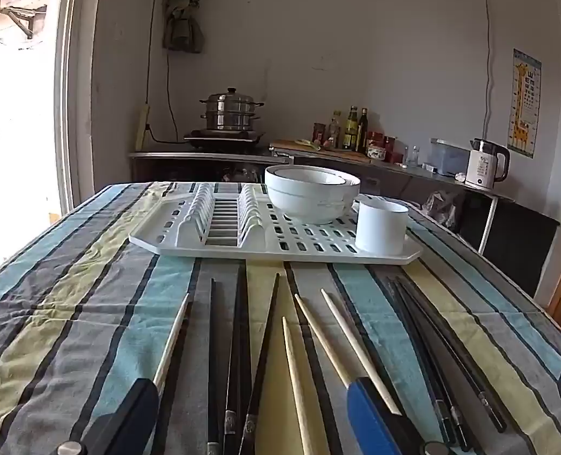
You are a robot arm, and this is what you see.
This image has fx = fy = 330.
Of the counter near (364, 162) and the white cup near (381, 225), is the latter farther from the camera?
no
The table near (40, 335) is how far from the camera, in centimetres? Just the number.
21.4
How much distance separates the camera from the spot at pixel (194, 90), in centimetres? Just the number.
178.8
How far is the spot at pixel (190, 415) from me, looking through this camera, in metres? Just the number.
0.170
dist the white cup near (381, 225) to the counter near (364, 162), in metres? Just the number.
1.036
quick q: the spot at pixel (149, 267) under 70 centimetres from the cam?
yes
